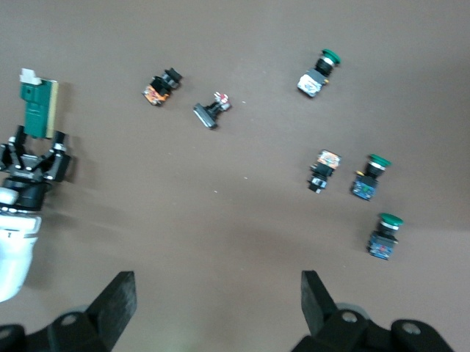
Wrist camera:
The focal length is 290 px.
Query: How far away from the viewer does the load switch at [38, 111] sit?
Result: 58.8 centimetres.
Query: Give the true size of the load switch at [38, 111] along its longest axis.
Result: 12.6 centimetres.
